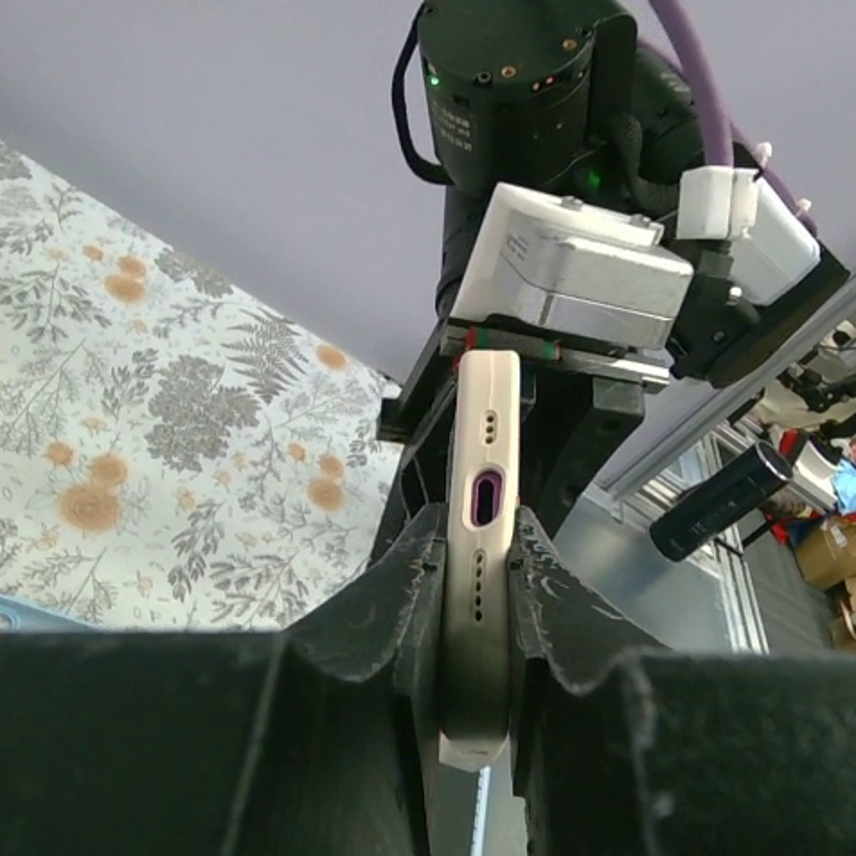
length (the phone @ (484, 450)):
0.073 meters.
